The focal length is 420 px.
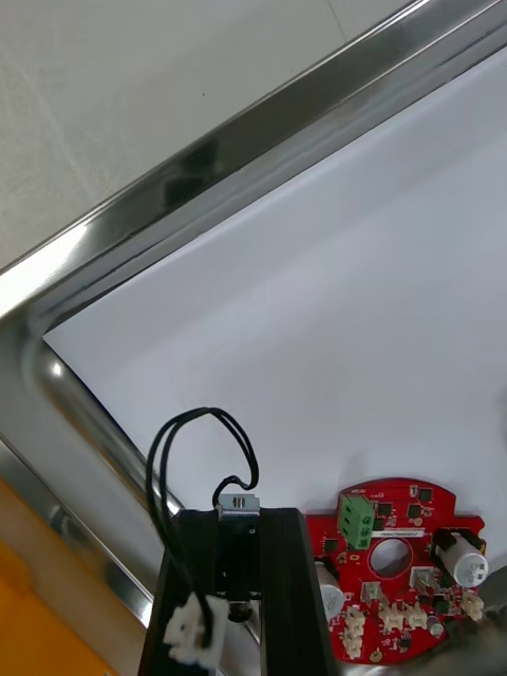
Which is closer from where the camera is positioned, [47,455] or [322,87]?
[322,87]

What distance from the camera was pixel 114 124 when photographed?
5.24 inches

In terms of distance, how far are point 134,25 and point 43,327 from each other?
10.1cm

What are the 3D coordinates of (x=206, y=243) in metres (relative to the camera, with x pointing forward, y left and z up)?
(0.143, 0.013, 0.029)

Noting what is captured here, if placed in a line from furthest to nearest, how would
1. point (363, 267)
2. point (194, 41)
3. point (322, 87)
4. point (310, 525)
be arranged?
point (310, 525) → point (363, 267) → point (194, 41) → point (322, 87)

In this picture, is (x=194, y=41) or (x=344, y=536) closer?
(x=194, y=41)

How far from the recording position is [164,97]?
5.21 inches

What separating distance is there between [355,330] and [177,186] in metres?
0.085

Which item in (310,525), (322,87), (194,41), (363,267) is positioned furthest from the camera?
(310,525)

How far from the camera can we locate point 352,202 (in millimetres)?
144

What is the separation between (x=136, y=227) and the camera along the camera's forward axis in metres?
0.113

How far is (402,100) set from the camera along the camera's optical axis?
134mm

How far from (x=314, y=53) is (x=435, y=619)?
0.779ft

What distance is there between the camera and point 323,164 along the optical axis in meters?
0.140

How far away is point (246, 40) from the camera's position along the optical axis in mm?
130

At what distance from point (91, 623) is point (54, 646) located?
0.020 meters

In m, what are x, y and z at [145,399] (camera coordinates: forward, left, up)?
(0.157, 0.037, -0.027)

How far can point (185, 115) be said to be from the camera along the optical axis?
0.134 metres

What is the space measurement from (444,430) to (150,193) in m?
0.149

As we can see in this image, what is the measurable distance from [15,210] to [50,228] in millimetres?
12

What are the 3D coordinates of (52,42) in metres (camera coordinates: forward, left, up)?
(0.126, 0.059, 0.087)

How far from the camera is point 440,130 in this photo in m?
0.140
